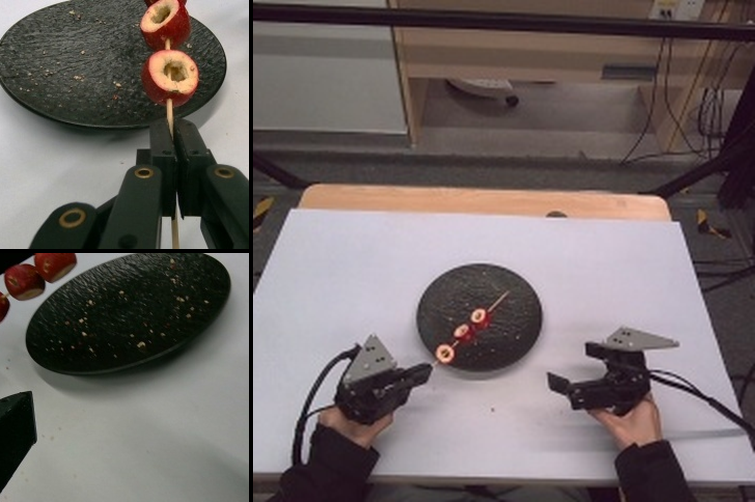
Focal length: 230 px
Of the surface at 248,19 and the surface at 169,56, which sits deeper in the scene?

the surface at 248,19

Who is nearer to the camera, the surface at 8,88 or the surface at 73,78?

the surface at 8,88

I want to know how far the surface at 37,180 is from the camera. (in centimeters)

15.3 cm

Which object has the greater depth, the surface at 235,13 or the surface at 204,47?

the surface at 235,13

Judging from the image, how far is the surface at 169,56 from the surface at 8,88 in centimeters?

12.8 cm

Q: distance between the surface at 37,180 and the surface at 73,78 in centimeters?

9.0 cm

